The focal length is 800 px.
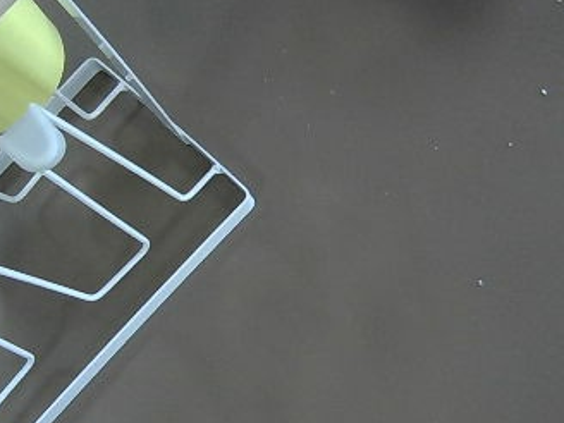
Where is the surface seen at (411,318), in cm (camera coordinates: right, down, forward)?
(6.7, 5.6, 40.9)

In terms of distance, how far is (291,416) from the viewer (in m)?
0.405

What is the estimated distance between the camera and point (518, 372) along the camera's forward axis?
39.2 cm

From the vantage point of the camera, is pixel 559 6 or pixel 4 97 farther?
pixel 559 6

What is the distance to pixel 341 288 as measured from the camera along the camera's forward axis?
420 millimetres

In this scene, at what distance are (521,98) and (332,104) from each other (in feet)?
0.338

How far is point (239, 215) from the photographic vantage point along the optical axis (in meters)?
0.441

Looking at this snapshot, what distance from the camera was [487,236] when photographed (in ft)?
1.359

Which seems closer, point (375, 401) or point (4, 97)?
point (4, 97)

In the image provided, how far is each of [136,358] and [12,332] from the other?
0.073 m

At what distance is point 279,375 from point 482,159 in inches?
6.21

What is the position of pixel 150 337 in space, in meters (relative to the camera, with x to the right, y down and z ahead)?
(-0.071, 0.068, 0.431)

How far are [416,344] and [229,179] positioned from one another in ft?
0.450

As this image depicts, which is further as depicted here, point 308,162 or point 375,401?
point 308,162

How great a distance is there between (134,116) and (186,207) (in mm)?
65

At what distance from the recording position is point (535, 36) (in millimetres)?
442

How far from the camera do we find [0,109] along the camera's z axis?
377 mm

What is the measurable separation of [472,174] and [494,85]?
0.173 feet

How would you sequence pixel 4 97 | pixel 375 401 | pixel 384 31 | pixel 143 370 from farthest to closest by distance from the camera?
pixel 384 31 → pixel 143 370 → pixel 375 401 → pixel 4 97

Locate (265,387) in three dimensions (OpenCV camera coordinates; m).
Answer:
(-0.009, 0.092, 0.412)

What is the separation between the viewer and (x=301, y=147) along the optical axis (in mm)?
447

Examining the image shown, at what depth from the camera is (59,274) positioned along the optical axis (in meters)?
0.450

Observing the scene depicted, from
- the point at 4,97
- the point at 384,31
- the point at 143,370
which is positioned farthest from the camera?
the point at 384,31
